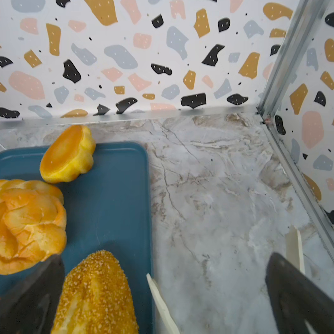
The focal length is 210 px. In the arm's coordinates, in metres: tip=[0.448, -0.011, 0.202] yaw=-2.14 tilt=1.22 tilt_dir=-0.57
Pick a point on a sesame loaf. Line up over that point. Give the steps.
Sesame loaf: pixel (94, 294)
Spot straight below the gripper: (163, 309)
Offset right in the image ≈ -0.063 m
Offset up in the image ≈ 0.012 m
Image right, in the arm's axes = (cos(yaw), sin(yaw)) = (cos(-2.14), sin(-2.14)) = (-0.539, -0.842)
Image up, in the arm's axes = (-sin(yaw), cos(yaw)) = (0.842, -0.539)
Move = offset right · image right + offset up · image up = -0.063 · (-0.539, -0.842) + 0.012 · (0.842, -0.539) = (0.044, 0.047) m
New position = tip + move = (0.448, -0.011) + (0.044, 0.047) = (0.492, 0.036) m
Distance to move = √(0.044² + 0.047²) = 0.064 m
Lined up already (within 0.02 m)? 0.064 ≥ 0.02, so no
